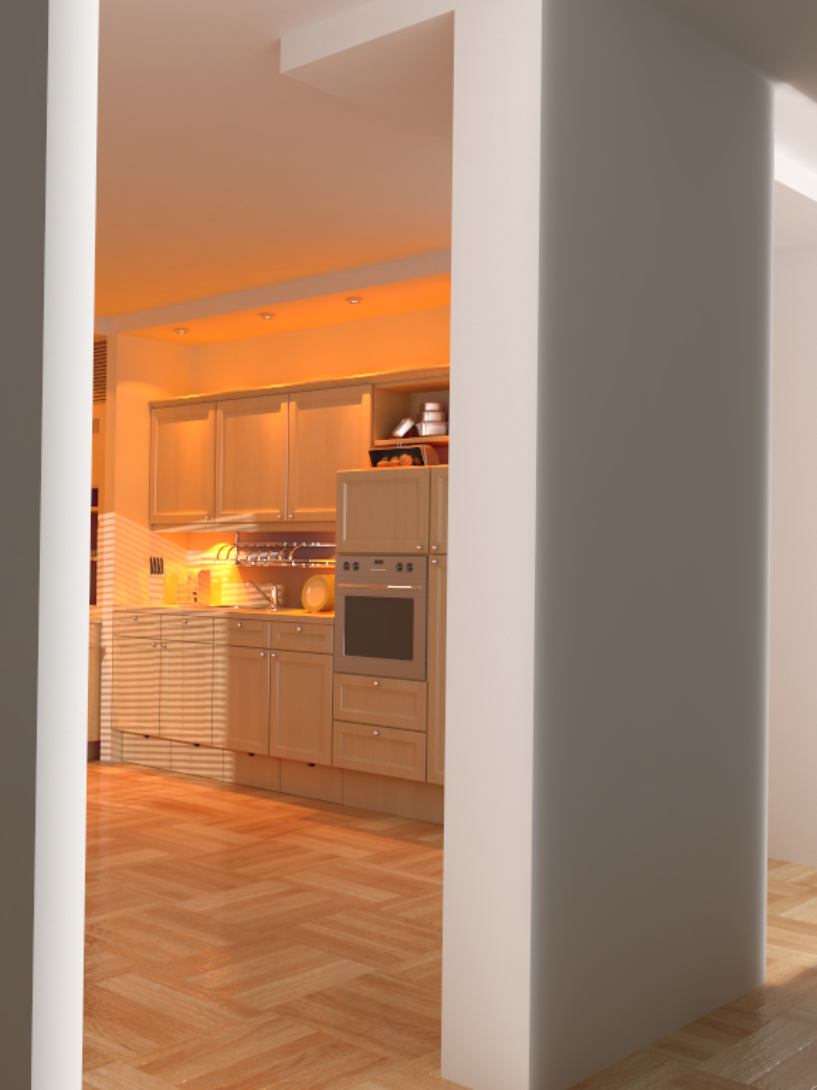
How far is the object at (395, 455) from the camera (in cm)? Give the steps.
Edges: (368, 457), (438, 455)
Real size ~ 35.0 cm
Apparent size = sqrt((438 - 368)**2 + (457 - 455)**2) = 70 px
Focal length ~ 1260 px
Distance = focal length * real size / apparent size = 1260 * 35.0 / 70 = 630.0 cm
